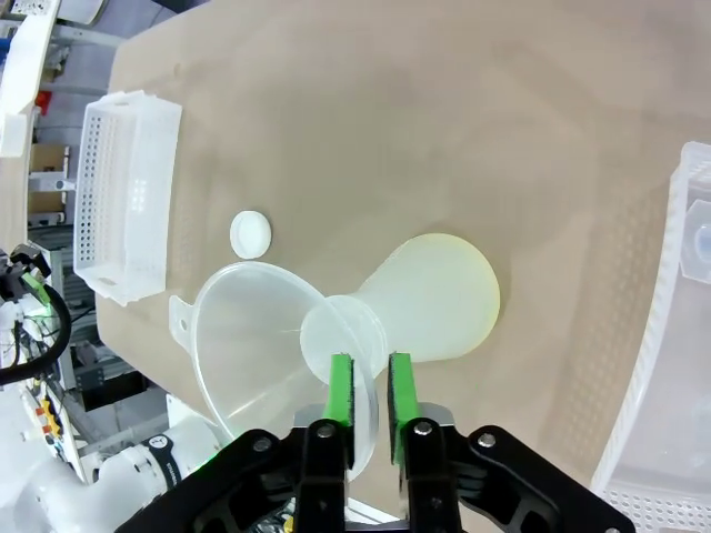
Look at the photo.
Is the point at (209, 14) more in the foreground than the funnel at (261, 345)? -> no
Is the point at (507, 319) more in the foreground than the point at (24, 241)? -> yes
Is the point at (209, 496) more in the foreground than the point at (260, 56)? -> yes
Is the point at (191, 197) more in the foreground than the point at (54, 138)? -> yes
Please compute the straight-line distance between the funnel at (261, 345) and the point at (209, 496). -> about 4.2 inches
